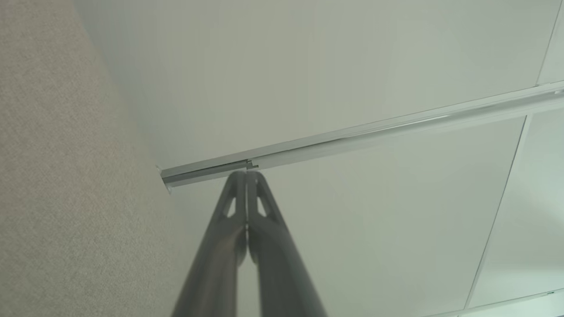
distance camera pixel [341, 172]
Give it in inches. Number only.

33.3

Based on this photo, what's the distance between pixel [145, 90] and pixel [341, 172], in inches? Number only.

22.3

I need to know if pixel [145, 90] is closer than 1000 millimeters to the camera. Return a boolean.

True

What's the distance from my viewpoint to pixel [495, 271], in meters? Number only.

1.199

